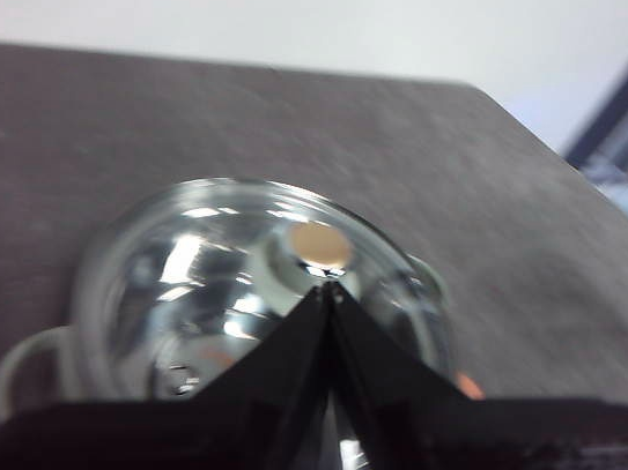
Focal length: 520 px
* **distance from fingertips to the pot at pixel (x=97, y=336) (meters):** 0.198
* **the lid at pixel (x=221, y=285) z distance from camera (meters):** 0.370
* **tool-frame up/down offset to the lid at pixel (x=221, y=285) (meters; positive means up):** -0.120
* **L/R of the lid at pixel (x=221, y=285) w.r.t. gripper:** left
